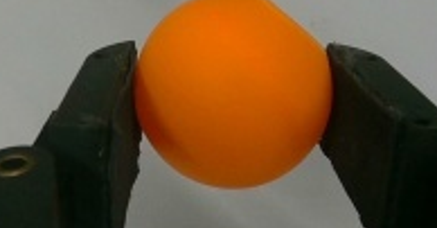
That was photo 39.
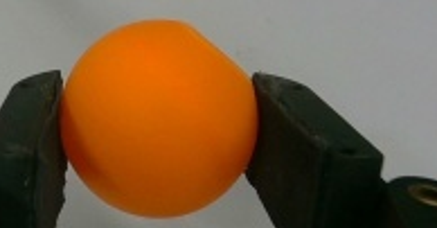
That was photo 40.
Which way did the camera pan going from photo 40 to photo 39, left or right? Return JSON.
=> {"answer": "left"}
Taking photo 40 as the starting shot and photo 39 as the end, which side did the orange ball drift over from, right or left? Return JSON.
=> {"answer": "left"}
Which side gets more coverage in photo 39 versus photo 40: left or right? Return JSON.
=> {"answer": "left"}
